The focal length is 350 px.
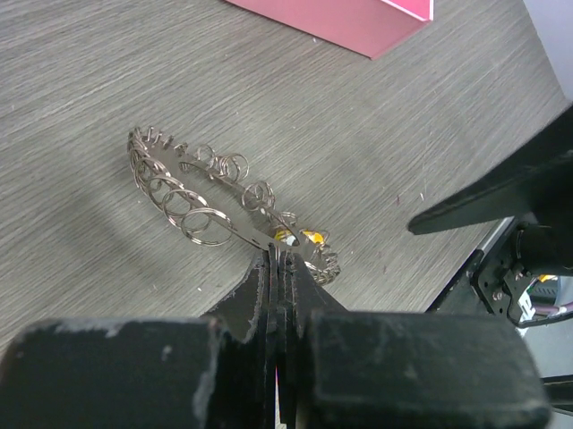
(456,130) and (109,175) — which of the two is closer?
(109,175)

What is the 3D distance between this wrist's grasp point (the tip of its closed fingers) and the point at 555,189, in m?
0.147

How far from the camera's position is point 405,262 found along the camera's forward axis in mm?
358

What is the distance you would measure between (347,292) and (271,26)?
0.821 feet

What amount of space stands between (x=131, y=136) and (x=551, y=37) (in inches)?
23.67

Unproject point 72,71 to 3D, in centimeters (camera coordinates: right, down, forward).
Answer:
(-14.8, -10.0, 23.9)

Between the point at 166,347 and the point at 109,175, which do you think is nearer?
the point at 166,347

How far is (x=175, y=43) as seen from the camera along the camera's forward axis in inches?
10.70

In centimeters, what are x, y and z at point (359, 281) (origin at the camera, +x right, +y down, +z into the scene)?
(6.8, 6.2, 33.0)

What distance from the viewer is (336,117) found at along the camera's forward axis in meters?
0.335

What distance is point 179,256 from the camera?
260 millimetres

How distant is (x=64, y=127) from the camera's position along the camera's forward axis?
23.4 centimetres

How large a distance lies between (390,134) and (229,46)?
18.1 cm

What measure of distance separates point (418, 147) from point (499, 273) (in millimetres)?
180

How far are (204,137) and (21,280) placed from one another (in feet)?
0.511

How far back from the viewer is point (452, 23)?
425mm

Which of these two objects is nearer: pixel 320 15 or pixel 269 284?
pixel 269 284

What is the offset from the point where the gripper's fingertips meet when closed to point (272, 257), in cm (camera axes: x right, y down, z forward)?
(-0.2, -0.2, -1.2)

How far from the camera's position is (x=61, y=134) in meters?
0.233

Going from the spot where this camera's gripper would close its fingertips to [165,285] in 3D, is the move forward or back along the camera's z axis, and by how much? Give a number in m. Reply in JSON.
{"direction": "forward", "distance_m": 0.105}

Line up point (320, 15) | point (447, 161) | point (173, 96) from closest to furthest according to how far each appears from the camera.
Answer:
point (173, 96), point (320, 15), point (447, 161)

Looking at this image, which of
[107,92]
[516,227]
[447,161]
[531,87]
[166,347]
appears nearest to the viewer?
[166,347]

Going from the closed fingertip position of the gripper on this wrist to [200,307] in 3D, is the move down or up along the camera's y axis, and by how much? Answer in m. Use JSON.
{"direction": "down", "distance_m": 0.050}

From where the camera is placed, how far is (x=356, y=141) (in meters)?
0.343

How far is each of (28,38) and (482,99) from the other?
46.6 centimetres

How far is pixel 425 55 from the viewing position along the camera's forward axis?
398 millimetres

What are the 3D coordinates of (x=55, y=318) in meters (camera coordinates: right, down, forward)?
(-0.148, 0.066, 0.223)
